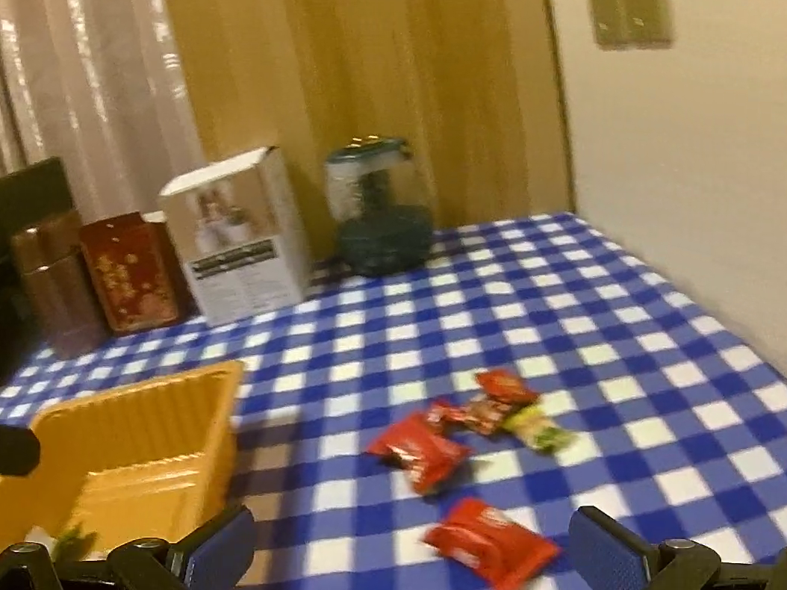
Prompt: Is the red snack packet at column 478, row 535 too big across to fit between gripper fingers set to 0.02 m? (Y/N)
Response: Y

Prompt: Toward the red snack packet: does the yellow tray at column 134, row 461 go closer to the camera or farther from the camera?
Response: Closer

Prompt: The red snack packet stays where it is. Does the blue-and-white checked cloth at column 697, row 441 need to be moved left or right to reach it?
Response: Left

